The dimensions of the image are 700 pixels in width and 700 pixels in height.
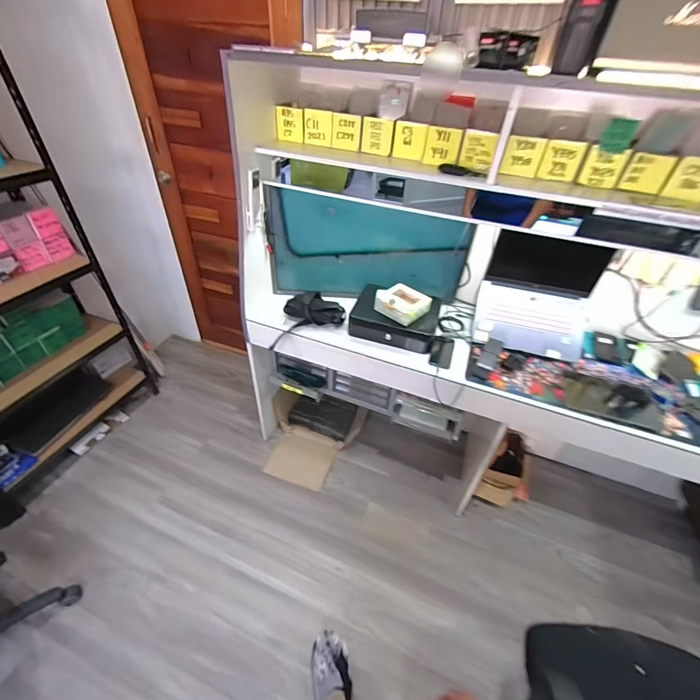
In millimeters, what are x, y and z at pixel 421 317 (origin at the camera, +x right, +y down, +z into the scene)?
(238, -108, 1161)

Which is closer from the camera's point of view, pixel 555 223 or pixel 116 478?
pixel 116 478

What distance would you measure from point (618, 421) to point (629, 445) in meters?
0.612

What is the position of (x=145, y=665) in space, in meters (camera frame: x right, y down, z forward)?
(-0.647, 0.996, 1.094)

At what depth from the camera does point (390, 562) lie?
4.597ft

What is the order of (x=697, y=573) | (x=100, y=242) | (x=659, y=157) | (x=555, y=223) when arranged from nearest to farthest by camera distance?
(x=659, y=157)
(x=697, y=573)
(x=100, y=242)
(x=555, y=223)

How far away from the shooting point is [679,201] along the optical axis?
837 millimetres

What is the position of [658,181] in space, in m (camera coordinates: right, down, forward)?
(0.738, -0.403, 0.829)

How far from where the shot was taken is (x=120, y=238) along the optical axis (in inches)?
72.09

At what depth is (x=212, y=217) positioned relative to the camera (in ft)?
5.607

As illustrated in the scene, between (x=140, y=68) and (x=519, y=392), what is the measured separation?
71.38 inches

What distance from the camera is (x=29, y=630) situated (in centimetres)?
106.3

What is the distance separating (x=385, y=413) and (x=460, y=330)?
0.449 m

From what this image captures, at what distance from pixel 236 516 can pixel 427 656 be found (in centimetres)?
86.9

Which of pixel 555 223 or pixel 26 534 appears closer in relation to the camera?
pixel 26 534

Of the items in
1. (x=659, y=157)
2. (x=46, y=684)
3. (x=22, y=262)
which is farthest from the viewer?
(x=22, y=262)

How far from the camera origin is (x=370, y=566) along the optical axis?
138.5 centimetres

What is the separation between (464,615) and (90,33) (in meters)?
2.558

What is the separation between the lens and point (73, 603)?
114.6 cm

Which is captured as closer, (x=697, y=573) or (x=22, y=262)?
(x=22, y=262)

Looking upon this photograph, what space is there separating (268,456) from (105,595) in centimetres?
73.7

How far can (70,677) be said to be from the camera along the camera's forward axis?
1036 millimetres

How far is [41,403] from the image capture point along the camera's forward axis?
1.505 metres
